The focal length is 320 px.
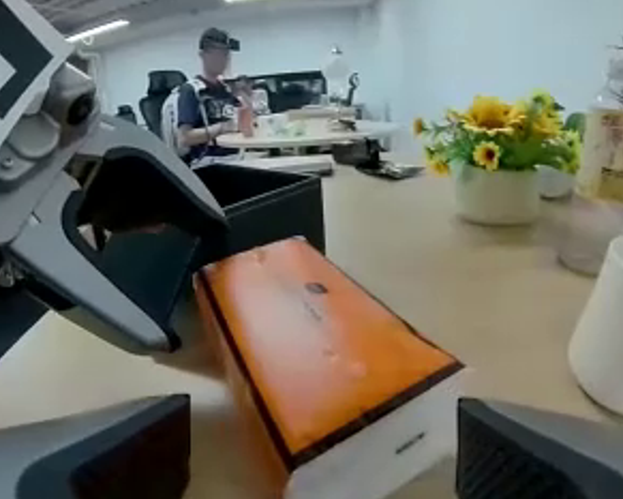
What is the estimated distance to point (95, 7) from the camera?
3461 millimetres

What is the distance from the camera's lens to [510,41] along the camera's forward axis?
1.040 meters

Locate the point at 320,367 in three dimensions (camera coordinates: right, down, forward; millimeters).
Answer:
(3, 47, 123)

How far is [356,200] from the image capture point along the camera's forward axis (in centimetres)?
54.0

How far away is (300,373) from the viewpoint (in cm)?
12.1

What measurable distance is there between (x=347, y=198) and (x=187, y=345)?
0.388m

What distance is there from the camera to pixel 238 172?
0.410m

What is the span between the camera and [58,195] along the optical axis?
0.131 metres

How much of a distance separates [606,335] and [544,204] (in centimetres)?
40.2

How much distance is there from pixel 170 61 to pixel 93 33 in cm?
140.7

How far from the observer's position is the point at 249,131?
4.917 ft

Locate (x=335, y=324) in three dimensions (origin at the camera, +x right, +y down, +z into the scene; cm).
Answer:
(1.1, 3.4, 14.4)

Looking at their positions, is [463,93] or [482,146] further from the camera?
[463,93]

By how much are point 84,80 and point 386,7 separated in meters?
4.356

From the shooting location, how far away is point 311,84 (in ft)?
15.825

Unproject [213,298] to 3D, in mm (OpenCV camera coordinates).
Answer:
(-54, 27, 172)

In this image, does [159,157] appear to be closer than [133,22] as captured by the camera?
Yes

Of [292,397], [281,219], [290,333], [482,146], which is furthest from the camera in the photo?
[482,146]

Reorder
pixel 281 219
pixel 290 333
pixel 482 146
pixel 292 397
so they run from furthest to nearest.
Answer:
pixel 482 146 > pixel 281 219 > pixel 290 333 > pixel 292 397

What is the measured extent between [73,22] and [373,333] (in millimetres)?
6283

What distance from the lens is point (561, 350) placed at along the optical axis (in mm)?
199

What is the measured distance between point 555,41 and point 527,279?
3.408ft
